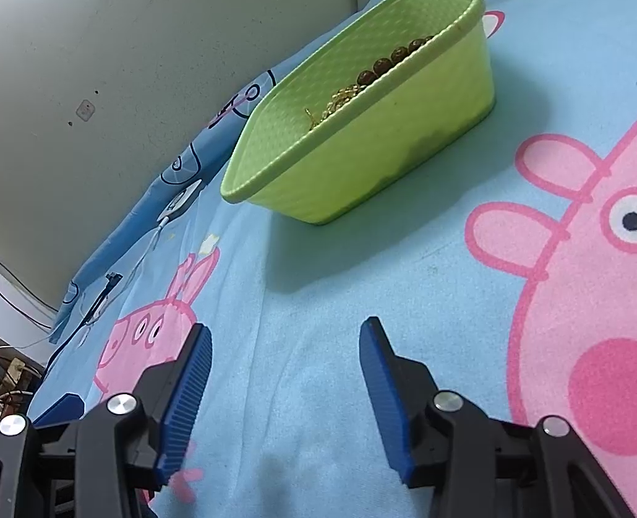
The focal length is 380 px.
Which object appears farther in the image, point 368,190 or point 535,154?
point 368,190

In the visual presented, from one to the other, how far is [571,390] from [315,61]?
0.292 meters

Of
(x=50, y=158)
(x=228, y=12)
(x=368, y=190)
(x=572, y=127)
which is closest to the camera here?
(x=572, y=127)

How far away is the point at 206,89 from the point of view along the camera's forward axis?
44.7cm

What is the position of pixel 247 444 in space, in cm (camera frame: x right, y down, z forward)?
(-2.9, 8.1, 15.0)

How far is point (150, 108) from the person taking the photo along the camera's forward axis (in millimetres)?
460

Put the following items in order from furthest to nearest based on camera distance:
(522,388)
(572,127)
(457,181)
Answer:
(457,181) → (572,127) → (522,388)

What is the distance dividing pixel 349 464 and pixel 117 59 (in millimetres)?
523

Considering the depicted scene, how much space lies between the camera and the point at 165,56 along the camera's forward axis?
409 millimetres

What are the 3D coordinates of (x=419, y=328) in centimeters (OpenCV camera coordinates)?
(3.6, 2.5, 13.1)

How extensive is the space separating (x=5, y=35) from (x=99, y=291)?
0.464m

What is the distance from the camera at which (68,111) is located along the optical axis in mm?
449

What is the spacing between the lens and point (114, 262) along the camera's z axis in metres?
0.624

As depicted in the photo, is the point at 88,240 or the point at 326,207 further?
the point at 88,240

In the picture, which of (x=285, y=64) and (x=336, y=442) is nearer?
(x=336, y=442)

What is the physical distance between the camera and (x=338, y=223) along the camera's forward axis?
20.7 centimetres

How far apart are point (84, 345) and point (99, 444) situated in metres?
0.498

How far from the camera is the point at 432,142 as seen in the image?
0.569 feet

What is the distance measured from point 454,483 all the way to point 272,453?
98 millimetres

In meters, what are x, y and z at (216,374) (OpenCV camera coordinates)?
(-0.055, 0.065, 0.199)

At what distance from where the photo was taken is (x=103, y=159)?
511 millimetres

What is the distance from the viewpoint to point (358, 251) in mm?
180

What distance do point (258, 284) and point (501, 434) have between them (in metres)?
0.173
